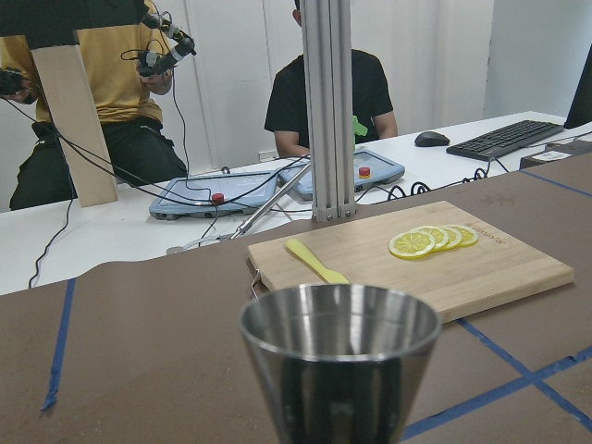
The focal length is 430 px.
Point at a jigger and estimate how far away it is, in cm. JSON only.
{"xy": [348, 364], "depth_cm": 15.6}
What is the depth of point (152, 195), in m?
1.18
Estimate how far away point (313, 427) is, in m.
0.17
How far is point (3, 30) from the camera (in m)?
0.94
